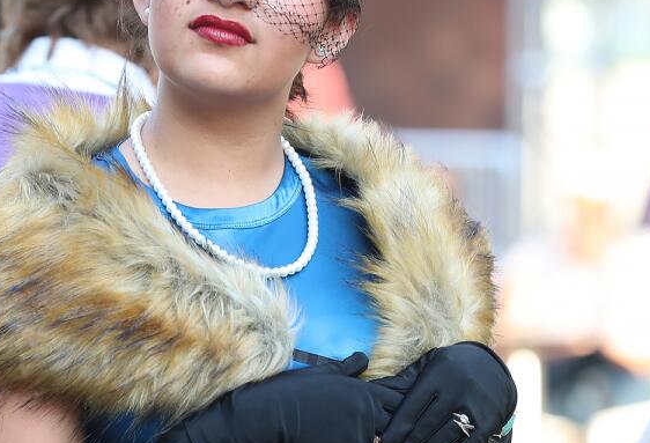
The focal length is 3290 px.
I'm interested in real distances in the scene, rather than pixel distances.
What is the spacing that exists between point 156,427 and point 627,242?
1008 cm

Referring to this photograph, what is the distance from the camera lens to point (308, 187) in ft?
14.1

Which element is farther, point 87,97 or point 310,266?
point 87,97

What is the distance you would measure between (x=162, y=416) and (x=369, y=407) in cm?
24

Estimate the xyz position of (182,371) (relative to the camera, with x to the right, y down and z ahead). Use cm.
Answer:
(-16, 17, 366)

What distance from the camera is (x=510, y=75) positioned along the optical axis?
1812cm

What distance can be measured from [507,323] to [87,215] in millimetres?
9958

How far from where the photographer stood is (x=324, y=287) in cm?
407

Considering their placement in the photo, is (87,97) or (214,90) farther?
(87,97)

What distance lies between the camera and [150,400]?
3663mm

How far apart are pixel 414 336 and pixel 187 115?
0.39 meters

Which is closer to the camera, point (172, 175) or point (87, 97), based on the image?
point (172, 175)

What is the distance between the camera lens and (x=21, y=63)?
229 inches

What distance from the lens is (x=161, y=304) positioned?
369 centimetres

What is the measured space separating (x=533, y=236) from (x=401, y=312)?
44.1 feet

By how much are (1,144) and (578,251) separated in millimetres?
8762

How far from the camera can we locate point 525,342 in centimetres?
1373

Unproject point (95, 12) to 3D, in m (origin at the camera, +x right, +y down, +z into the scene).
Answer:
(-0.41, -0.37, 5.86)

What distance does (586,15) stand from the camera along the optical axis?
1944 cm

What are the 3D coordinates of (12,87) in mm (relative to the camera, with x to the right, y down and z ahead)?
(-518, -222, 5442)

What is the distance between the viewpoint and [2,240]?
3745 mm
